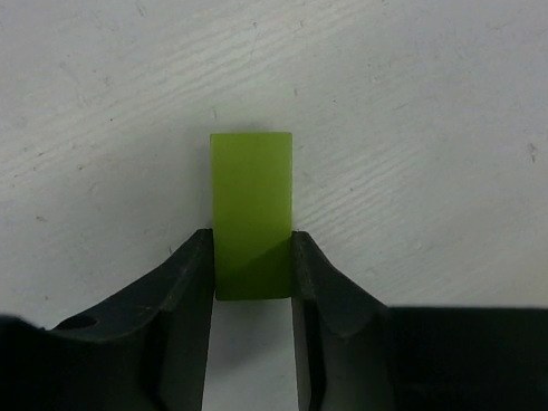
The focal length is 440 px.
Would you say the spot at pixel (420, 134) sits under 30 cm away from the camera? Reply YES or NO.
YES.
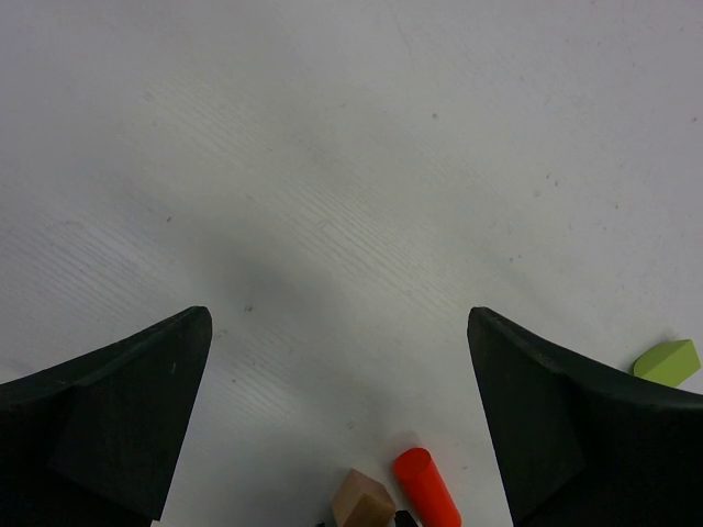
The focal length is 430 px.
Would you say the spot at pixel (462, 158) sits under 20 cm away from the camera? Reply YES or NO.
NO.
